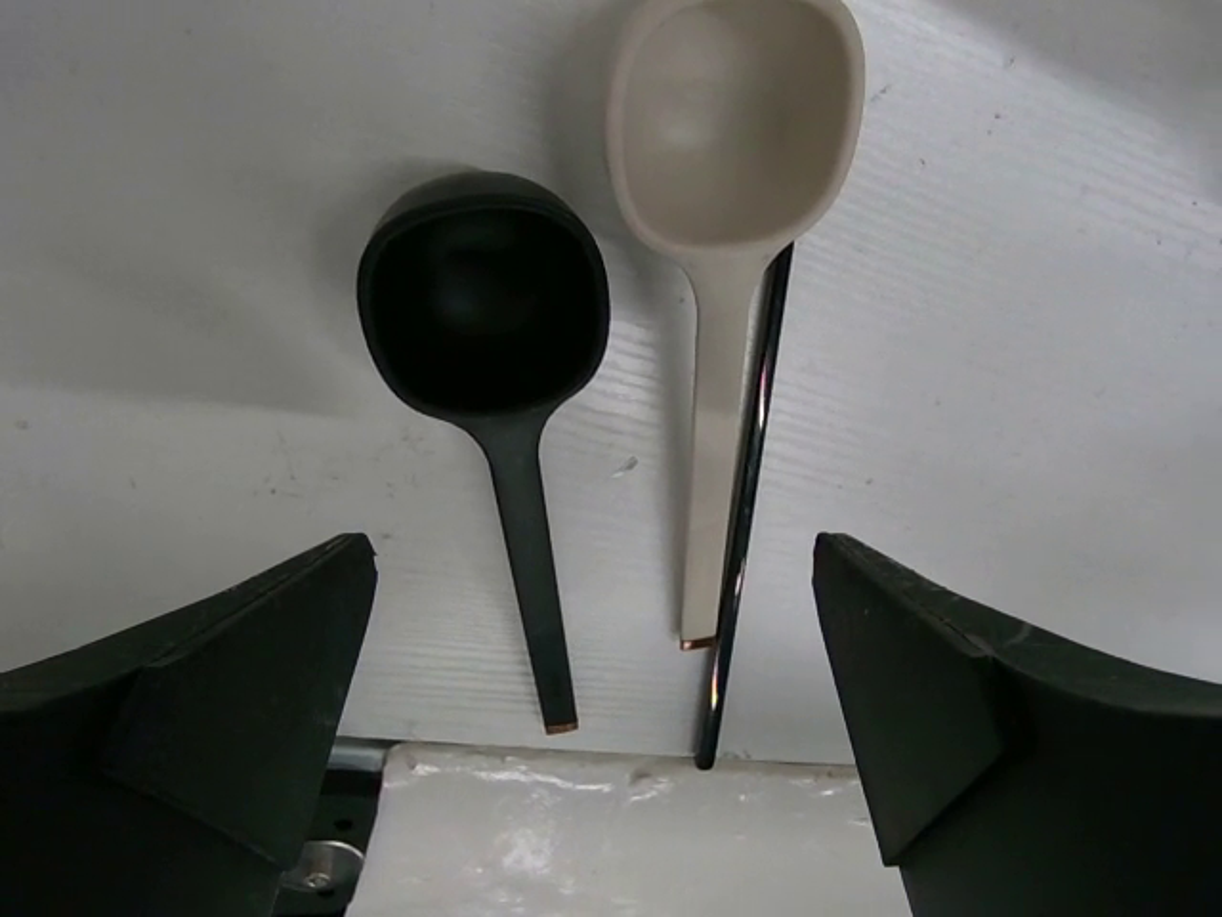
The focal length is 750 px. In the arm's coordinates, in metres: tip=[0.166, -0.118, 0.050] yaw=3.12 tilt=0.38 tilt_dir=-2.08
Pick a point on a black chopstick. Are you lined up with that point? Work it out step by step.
Black chopstick: at (732, 581)
Spot straight below the gripper: (559, 443)
Gap right in the image ≈ 0.049 m
Gap up in the image ≈ -0.053 m
Image right, in the arm's axes = (cos(yaw), sin(yaw)) = (cos(3.12), sin(3.12)) = (-1.000, 0.022)
Image up, in the arm's axes = (-sin(yaw), cos(yaw)) = (-0.022, -1.000)
Move = gap right × image right + gap up × image up = 0.049 × (-1.000, 0.022) + (-0.053) × (-0.022, -1.000) = (-0.048, 0.054) m
Target = tip + move = (0.166, -0.118) + (-0.048, 0.054) = (0.118, -0.064) m
Distance to move = √((-0.048)² + 0.054²) = 0.072 m
Lined up (within 0.02 m)? 0.072 ≥ 0.02, so no
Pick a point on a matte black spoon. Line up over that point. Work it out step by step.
Matte black spoon: at (482, 287)
Spot straight below the gripper: (559, 443)
Gap right in the image ≈ -0.015 m
Gap up in the image ≈ 0.048 m
Image right, in the arm's axes = (cos(yaw), sin(yaw)) = (cos(3.12), sin(3.12)) = (-1.000, 0.022)
Image up, in the arm's axes = (-sin(yaw), cos(yaw)) = (-0.022, -1.000)
Move = gap right × image right + gap up × image up = -0.015 × (-1.000, 0.022) + 0.048 × (-0.022, -1.000) = (0.014, -0.048) m
Target = tip + move = (0.166, -0.118) + (0.014, -0.048) = (0.180, -0.166) m
Distance to move = √(0.014² + (-0.048)²) = 0.050 m
Lined up before the move (within 0.02 m)? 0.050 ≥ 0.02, so no
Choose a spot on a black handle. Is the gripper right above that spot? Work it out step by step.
Black handle: at (510, 444)
Spot straight below the gripper: (559, 443)
Gap right in the image ≈ -0.012 m
Gap up in the image ≈ 0.016 m
Image right, in the arm's axes = (cos(yaw), sin(yaw)) = (cos(3.12), sin(3.12)) = (-1.000, 0.022)
Image up, in the arm's axes = (-sin(yaw), cos(yaw)) = (-0.022, -1.000)
Move = gap right × image right + gap up × image up = -0.012 × (-1.000, 0.022) + 0.016 × (-0.022, -1.000) = (0.012, -0.016) m
Target = tip + move = (0.166, -0.118) + (0.012, -0.016) = (0.178, -0.134) m
Distance to move = √(0.012² + (-0.016)²) = 0.02000 m
Lined up (within 0.02 m)? 0.02000 ≥ 0.02, so no
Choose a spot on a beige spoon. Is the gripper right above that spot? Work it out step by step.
Beige spoon: at (736, 94)
Spot straight below the gripper: (559, 443)
Gap right in the image ≈ 0.035 m
Gap up in the image ≈ 0.079 m
Image right, in the arm's axes = (cos(yaw), sin(yaw)) = (cos(3.12), sin(3.12)) = (-1.000, 0.022)
Image up, in the arm's axes = (-sin(yaw), cos(yaw)) = (-0.022, -1.000)
Move = gap right × image right + gap up × image up = 0.035 × (-1.000, 0.022) + 0.079 × (-0.022, -1.000) = (-0.037, -0.078) m
Target = tip + move = (0.166, -0.118) + (-0.037, -0.078) = (0.129, -0.196) m
Distance to move = √((-0.037)² + (-0.078)²) = 0.086 m
Lined up (within 0.02 m)? 0.086 ≥ 0.02, so no
